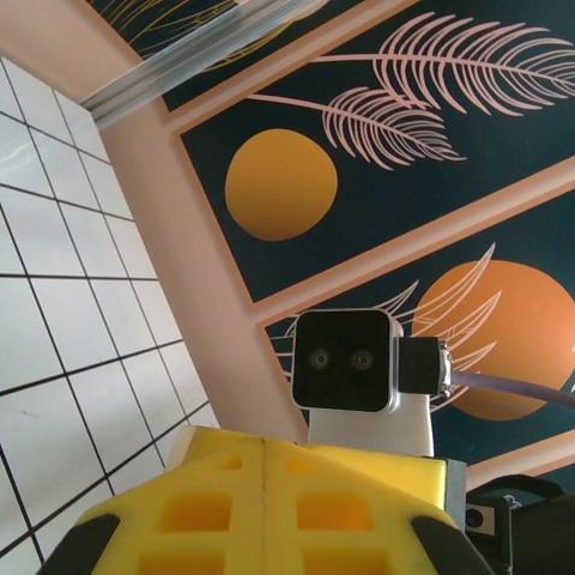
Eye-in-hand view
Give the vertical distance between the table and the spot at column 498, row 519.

289mm.

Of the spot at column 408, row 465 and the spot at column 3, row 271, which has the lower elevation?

The spot at column 3, row 271.

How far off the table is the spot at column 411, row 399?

278mm.

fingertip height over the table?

249mm.

